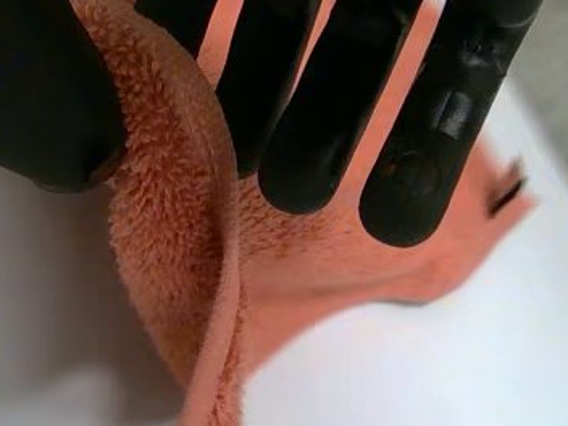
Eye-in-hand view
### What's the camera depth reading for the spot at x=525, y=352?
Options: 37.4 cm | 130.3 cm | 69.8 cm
37.4 cm

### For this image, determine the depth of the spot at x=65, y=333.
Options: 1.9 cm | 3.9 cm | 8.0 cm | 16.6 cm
16.6 cm

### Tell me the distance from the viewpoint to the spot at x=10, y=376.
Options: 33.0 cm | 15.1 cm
15.1 cm

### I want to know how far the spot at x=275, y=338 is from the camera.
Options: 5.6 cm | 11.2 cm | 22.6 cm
22.6 cm

